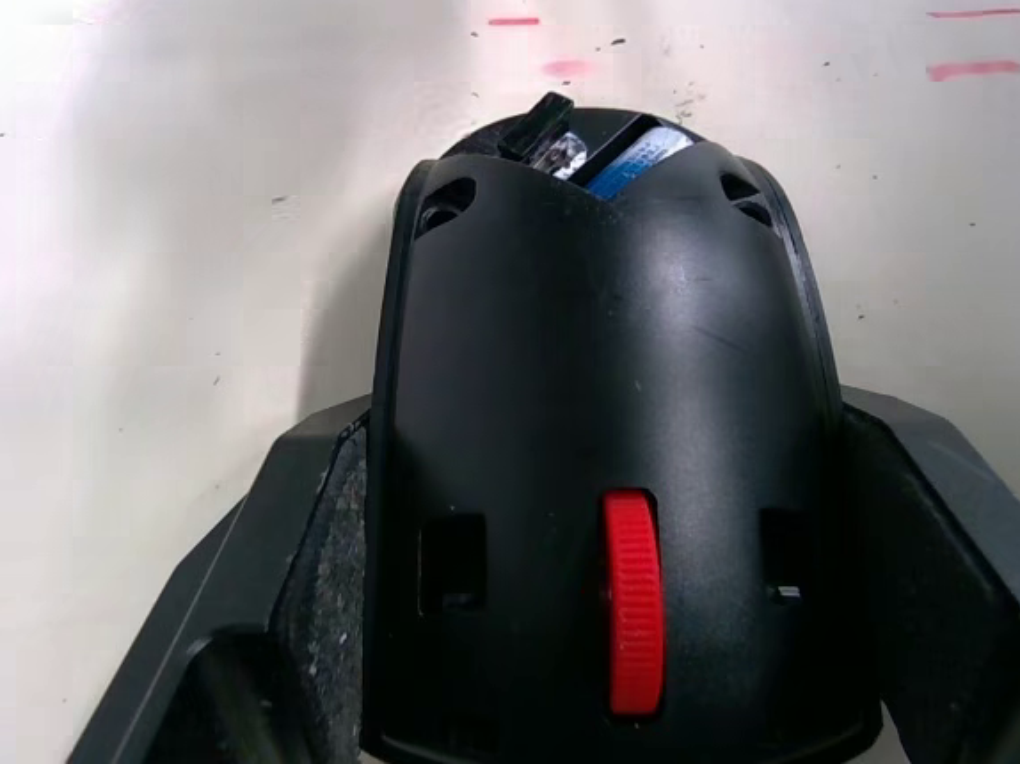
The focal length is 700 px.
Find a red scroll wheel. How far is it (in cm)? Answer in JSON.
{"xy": [633, 628], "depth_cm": 6.8}
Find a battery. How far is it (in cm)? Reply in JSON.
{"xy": [633, 160], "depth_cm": 10.7}
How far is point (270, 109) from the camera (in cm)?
15.0
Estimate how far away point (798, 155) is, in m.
0.142
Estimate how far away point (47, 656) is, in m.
0.092
